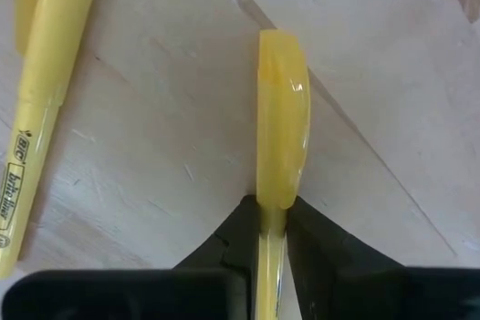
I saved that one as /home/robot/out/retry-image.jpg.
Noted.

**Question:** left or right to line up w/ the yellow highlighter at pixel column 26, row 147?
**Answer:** Left.

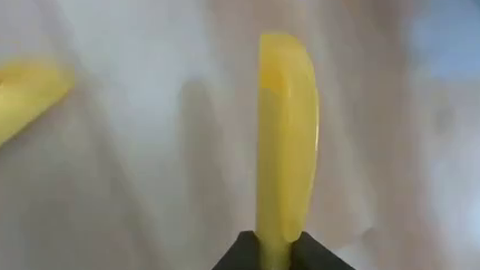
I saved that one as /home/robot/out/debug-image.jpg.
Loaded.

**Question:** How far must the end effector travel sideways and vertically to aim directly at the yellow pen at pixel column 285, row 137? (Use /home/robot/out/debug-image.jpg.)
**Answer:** 2mm right, 34mm up.

